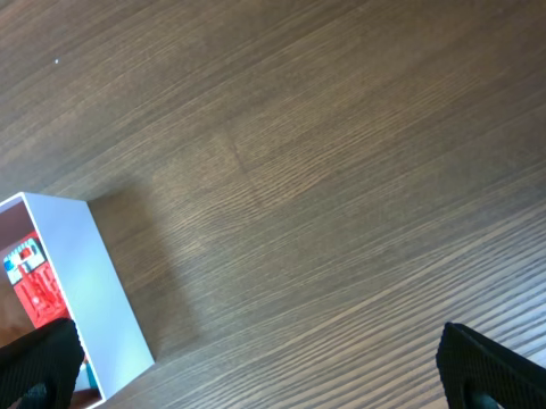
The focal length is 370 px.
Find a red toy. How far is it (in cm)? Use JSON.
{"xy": [32, 278], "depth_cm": 33.3}
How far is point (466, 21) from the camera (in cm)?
35.8
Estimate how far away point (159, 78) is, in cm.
40.7
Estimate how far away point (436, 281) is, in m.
0.340
